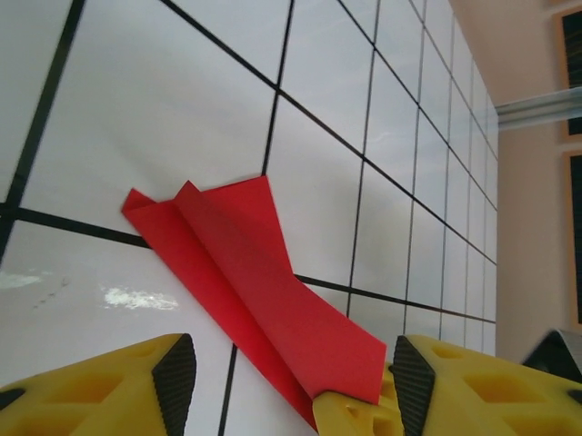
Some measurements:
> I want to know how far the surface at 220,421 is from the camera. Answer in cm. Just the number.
16.2
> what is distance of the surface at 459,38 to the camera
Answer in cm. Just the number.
50.9
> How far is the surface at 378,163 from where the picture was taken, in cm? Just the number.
29.3
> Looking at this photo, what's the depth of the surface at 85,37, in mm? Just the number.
125
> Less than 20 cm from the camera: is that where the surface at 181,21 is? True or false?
true
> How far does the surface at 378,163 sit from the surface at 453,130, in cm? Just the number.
23.0
